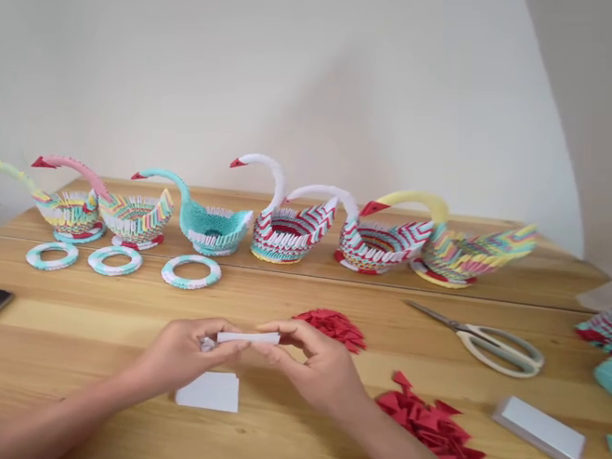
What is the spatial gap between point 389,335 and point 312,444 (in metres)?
0.22

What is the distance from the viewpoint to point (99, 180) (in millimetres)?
418

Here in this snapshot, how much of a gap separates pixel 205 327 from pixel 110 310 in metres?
0.19

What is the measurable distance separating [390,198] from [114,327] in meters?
0.48

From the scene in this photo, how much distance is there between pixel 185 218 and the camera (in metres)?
0.48

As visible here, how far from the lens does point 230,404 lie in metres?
0.27

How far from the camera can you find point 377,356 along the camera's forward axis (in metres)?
0.42

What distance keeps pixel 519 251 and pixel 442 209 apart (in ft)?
0.49

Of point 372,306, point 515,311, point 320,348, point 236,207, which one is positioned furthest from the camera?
point 236,207

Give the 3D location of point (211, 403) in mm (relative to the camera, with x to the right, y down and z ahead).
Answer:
(-87, 231, 259)

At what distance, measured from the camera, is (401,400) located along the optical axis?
14.08 inches

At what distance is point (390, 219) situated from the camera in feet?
2.27

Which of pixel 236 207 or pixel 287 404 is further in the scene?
pixel 236 207

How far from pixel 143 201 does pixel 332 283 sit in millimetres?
410

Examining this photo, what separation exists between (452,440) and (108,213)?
58.7 cm

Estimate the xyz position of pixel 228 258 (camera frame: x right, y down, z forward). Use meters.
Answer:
(-0.150, 0.075, 0.572)

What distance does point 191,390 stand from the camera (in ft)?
0.88

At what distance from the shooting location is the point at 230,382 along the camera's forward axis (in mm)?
289

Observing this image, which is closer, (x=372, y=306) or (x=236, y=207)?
(x=372, y=306)

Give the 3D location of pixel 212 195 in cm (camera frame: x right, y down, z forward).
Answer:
(-22.8, -11.7, 71.9)

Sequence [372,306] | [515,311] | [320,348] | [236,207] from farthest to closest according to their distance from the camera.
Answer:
[236,207]
[515,311]
[372,306]
[320,348]

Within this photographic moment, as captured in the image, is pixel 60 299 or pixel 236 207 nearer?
pixel 60 299

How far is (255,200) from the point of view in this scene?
767mm
